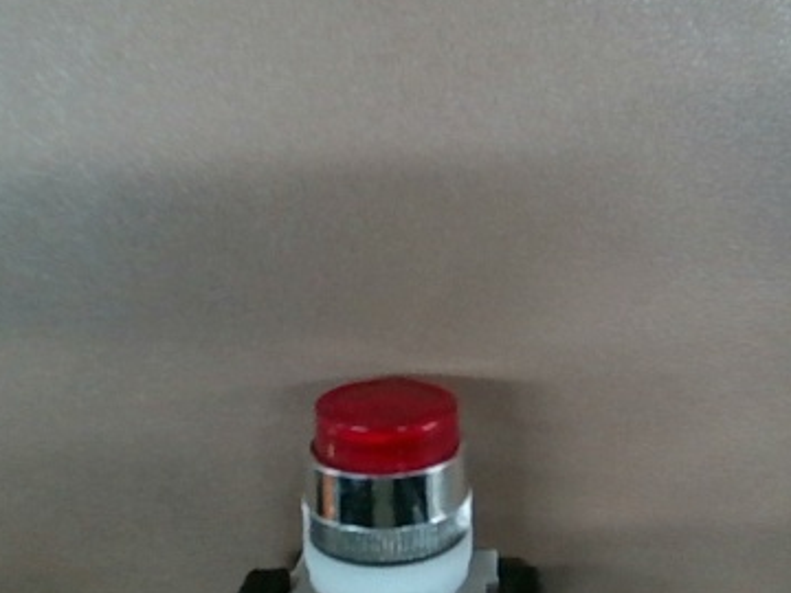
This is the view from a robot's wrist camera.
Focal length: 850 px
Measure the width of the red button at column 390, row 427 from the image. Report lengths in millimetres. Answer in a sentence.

The real-world width of the red button at column 390, row 427 is close to 22 millimetres.

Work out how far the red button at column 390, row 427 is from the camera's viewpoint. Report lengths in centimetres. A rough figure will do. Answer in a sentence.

The depth of the red button at column 390, row 427 is 13 centimetres.

